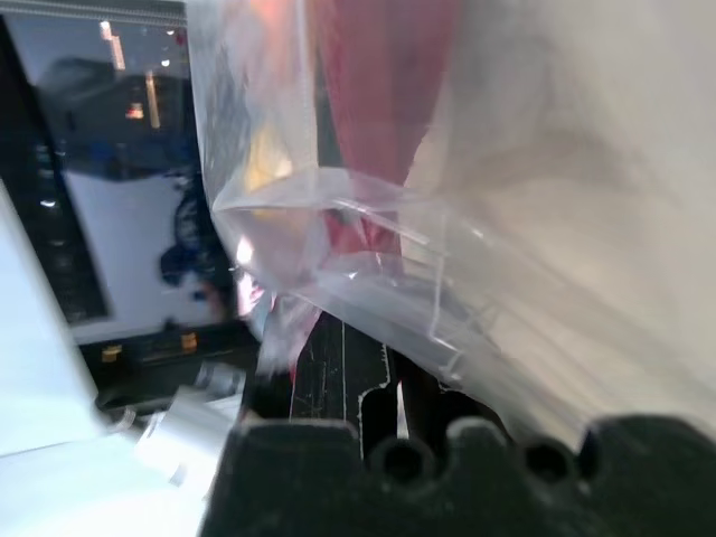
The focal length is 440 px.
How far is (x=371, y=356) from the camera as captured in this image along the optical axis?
70 mm

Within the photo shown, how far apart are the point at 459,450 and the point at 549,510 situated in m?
0.012

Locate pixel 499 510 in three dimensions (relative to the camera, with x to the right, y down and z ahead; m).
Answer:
(0.016, 0.027, 0.048)

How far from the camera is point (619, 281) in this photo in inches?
6.56

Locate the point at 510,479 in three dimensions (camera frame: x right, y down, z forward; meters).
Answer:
(0.019, 0.025, 0.052)

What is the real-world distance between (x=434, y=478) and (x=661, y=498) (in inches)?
1.00

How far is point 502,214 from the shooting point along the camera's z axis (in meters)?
0.193

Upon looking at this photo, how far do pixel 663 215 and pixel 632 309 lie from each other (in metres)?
0.035

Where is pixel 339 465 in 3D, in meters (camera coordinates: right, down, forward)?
(-0.002, 0.024, 0.053)

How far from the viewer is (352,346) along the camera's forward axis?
0.071 m

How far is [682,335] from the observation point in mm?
151

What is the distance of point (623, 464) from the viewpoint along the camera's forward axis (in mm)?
52

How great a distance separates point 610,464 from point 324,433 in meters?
0.035

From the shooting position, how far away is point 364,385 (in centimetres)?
6.5

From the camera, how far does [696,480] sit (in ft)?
0.167

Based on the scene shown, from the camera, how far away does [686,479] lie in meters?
0.051

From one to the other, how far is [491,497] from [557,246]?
0.153 meters
